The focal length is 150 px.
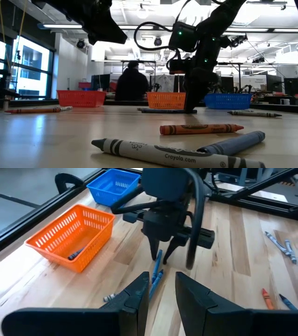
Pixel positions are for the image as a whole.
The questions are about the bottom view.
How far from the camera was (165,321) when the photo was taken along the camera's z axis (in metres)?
0.26

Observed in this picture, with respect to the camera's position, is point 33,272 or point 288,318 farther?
point 33,272

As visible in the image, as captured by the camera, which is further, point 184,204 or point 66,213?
point 66,213

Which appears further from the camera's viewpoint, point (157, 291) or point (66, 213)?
point (66, 213)

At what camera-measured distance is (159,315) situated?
26.6 centimetres

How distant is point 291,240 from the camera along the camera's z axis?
0.43 m

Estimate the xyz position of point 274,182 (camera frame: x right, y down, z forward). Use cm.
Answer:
(37.7, -21.4, 45.1)

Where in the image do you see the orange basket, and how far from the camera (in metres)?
(70, 238), 0.365 metres

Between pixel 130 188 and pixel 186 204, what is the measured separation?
269 millimetres

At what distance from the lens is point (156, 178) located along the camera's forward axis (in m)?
0.18

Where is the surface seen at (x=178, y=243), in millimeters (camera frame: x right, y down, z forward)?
(54, -19, 290)

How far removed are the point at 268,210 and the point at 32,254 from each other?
2.313 feet

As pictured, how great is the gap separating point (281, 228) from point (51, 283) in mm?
643

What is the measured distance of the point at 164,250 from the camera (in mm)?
370

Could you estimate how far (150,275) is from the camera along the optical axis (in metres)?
0.32

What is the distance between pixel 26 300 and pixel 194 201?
53.2 cm

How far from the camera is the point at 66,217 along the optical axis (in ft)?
1.14

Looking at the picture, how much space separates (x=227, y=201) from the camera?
0.53 m
